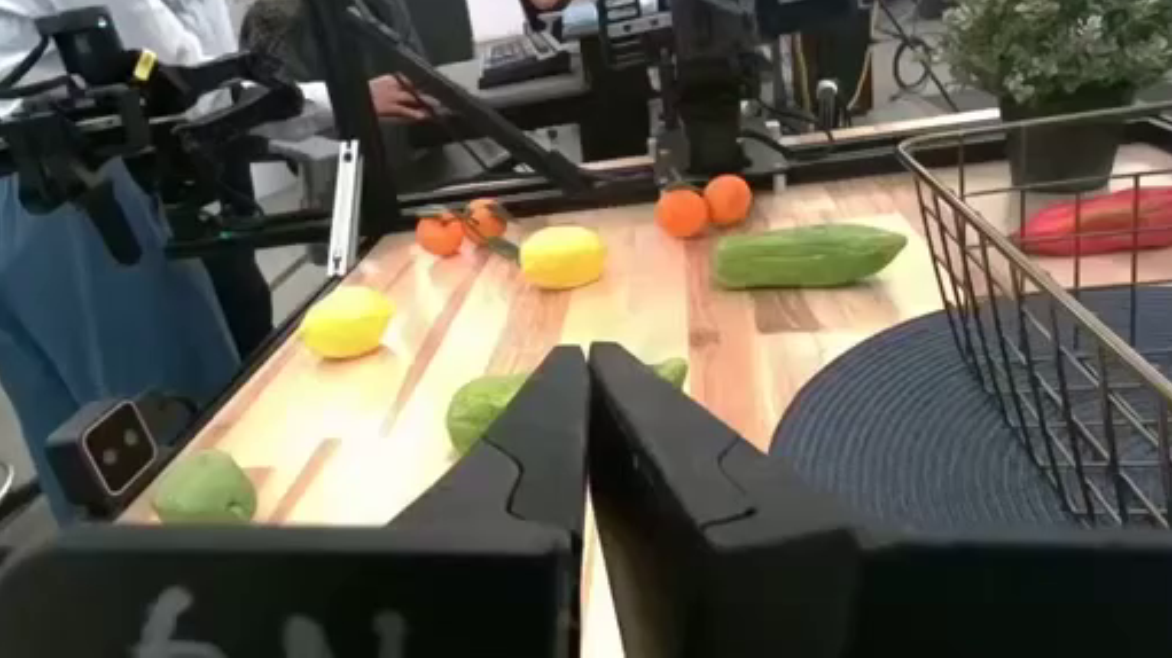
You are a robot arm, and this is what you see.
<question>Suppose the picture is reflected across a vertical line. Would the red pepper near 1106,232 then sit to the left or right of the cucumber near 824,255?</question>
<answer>left</answer>
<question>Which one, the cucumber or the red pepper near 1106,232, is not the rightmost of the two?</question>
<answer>the cucumber</answer>
